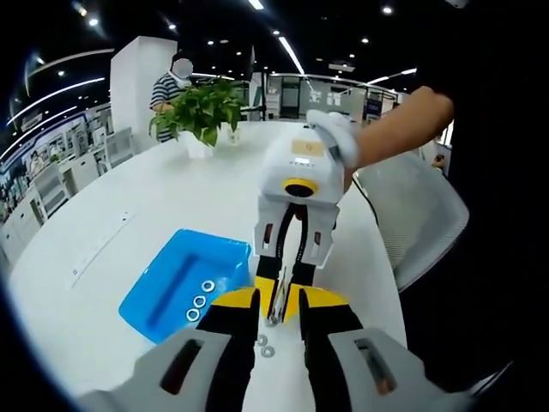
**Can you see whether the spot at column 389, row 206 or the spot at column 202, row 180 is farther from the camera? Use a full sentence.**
Of the spot at column 389, row 206 and the spot at column 202, row 180, the more remote from the camera is the spot at column 202, row 180.

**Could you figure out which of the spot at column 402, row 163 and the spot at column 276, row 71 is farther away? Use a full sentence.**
Comparing how far the spot at column 402, row 163 and the spot at column 276, row 71 are from the camera, the farther is the spot at column 276, row 71.

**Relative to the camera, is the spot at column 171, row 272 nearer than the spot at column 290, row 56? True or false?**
True

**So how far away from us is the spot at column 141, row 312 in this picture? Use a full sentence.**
In camera coordinates, the spot at column 141, row 312 has a depth of 0.153 m.

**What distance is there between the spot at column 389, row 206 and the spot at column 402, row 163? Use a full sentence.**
The direct distance between the spot at column 389, row 206 and the spot at column 402, row 163 works out to 0.138 m.

